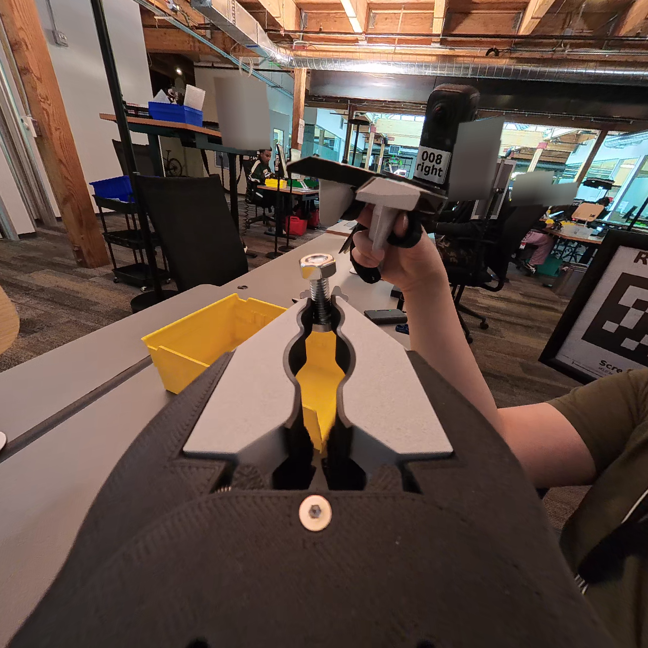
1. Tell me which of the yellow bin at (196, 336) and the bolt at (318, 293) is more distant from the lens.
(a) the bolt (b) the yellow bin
b
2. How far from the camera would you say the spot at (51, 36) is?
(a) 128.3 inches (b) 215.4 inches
a
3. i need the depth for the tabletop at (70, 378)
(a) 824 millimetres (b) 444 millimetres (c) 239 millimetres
b
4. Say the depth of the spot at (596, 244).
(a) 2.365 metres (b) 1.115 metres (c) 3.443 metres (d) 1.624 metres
c
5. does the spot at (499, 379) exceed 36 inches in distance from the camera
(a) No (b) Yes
b
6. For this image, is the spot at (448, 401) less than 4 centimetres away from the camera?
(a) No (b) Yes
a
